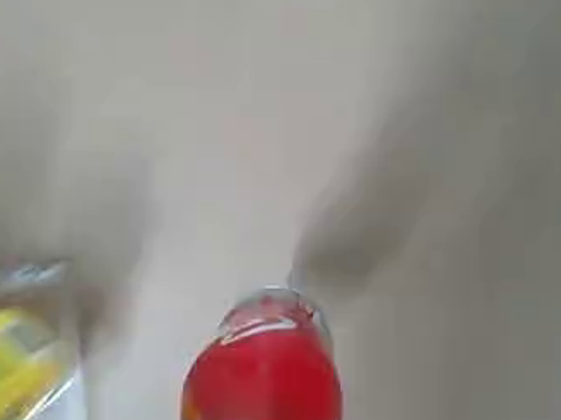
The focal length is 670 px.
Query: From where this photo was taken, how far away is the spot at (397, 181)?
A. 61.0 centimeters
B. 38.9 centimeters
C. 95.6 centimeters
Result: B.
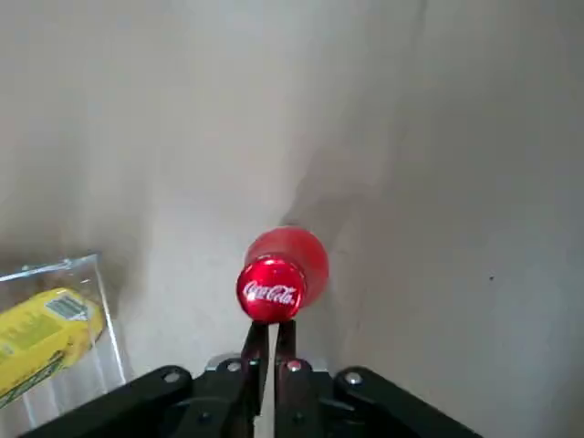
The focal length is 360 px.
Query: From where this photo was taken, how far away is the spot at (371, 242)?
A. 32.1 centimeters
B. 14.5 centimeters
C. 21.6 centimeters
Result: A.
